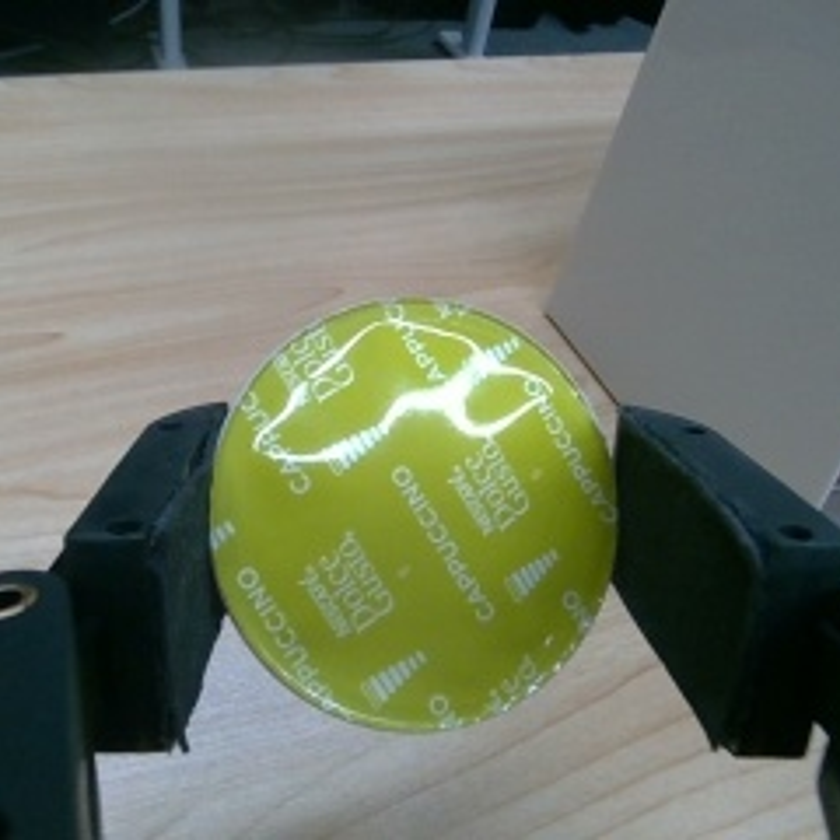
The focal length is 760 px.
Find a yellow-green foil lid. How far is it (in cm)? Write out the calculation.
Location: (411, 512)
Opposite edges: (413, 299), (413, 729)
Span in pixels = 729 - 299 = 430 px
Real span ≈ 4.9 cm
Depth = focal length × real span / span in pixels = 760 × 4.9 / 430 = 8.7 cm
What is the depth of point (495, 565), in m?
0.084
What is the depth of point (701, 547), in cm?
7.6
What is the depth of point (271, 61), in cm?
175.9
